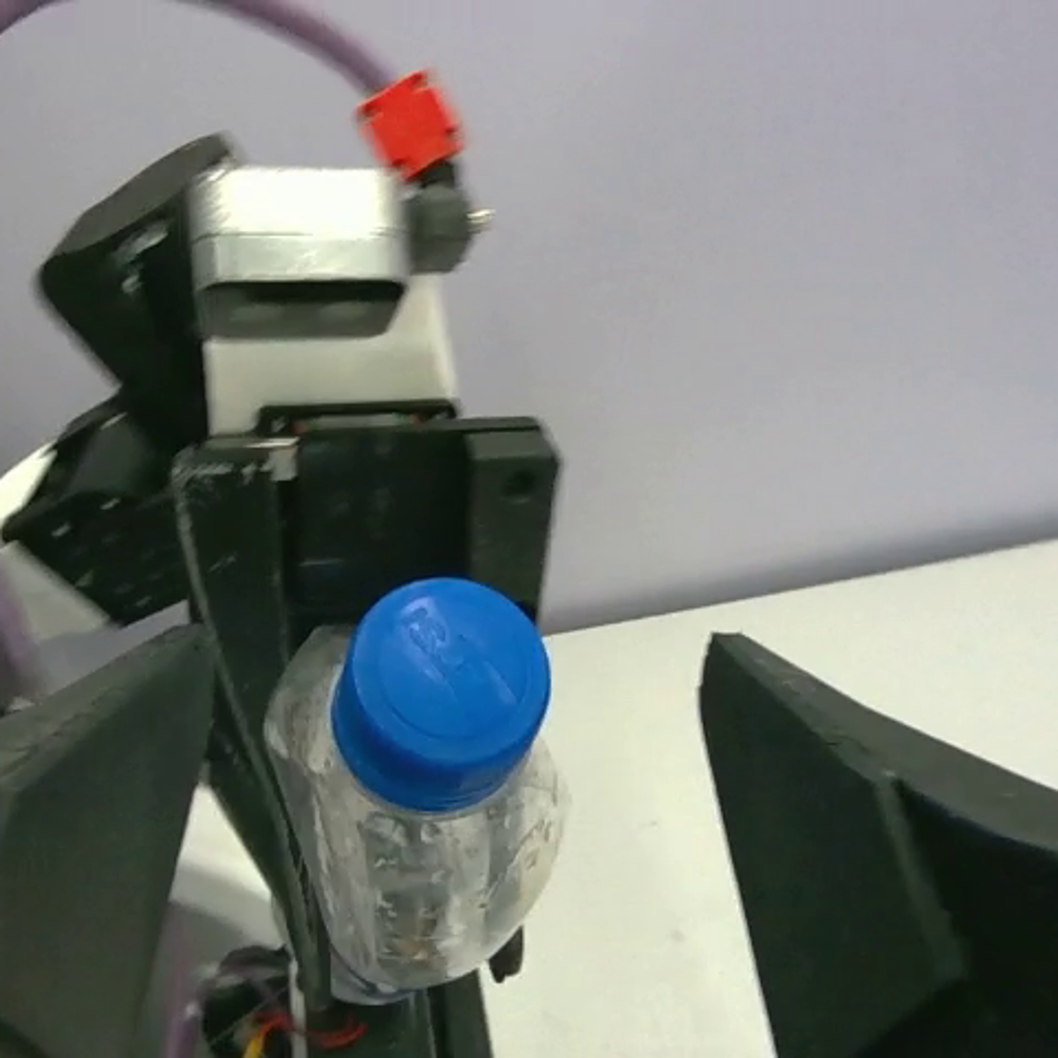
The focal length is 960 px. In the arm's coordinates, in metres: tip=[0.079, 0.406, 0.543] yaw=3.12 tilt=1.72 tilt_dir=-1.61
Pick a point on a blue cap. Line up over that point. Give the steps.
Blue cap: at (444, 684)
Spot straight below the gripper: (454, 644)
Error right in the image: about -0.001 m
Error up in the image: about -0.015 m
Image right, in the arm's axes = (cos(yaw), sin(yaw)) = (cos(3.12), sin(3.12)) = (-1.000, 0.022)
Image up, in the arm's axes = (-sin(yaw), cos(yaw)) = (-0.022, -1.000)
Move = error right * image right + error up * image up = -0.001 * (-1.000, 0.022) + (-0.015) * (-0.022, -1.000) = (0.001, 0.015) m
Target = tip + move = (0.079, 0.406) + (0.001, 0.015) = (0.080, 0.421) m
Length of the move = sqrt(0.001^2 + 0.015^2) = 0.015 m
Already lined up (within 0.02 m)? 0.015 < 0.02, so yes
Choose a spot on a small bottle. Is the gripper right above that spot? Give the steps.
Small bottle: at (419, 776)
Spot straight below the gripper: (454, 644)
Error right in the image: about -0.006 m
Error up in the image: about -0.023 m
Image right, in the arm's axes = (cos(yaw), sin(yaw)) = (cos(3.12), sin(3.12)) = (-1.000, 0.022)
Image up, in the arm's axes = (-sin(yaw), cos(yaw)) = (-0.022, -1.000)
Move = error right * image right + error up * image up = -0.006 * (-1.000, 0.022) + (-0.023) * (-0.022, -1.000) = (0.007, 0.023) m
Target = tip + move = (0.079, 0.406) + (0.007, 0.023) = (0.086, 0.429) m
Length of the move = sqrt(0.007^2 + 0.023^2) = 0.024 m
Lined up (within 0.02 m)? 0.024 >= 0.02, so no
